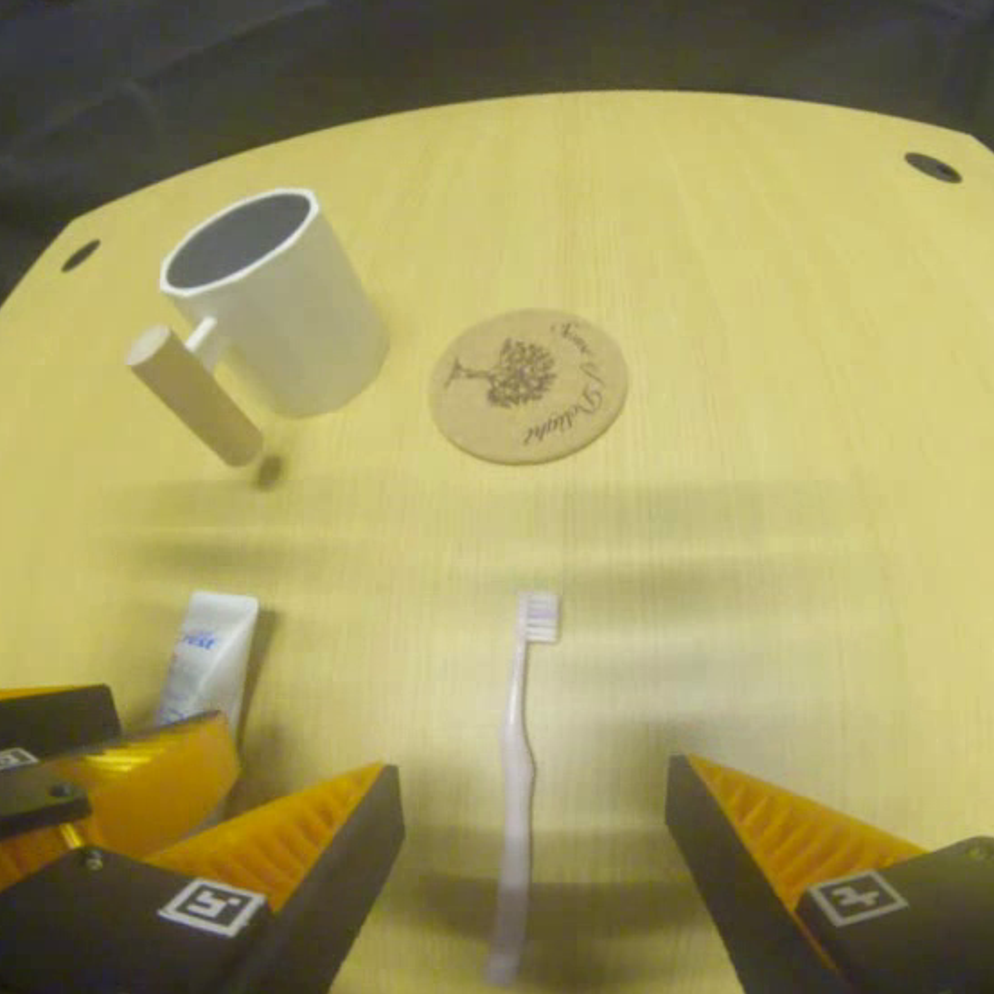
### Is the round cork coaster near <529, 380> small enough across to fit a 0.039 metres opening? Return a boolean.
False

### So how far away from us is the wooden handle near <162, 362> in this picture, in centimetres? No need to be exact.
Around 16 centimetres

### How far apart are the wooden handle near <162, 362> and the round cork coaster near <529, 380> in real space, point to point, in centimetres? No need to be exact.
Around 16 centimetres

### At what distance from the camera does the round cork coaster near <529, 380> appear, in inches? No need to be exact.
Around 10 inches

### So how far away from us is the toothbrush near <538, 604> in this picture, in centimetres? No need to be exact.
Around 21 centimetres

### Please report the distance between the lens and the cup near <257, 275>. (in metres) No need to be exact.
Around 0.19 metres

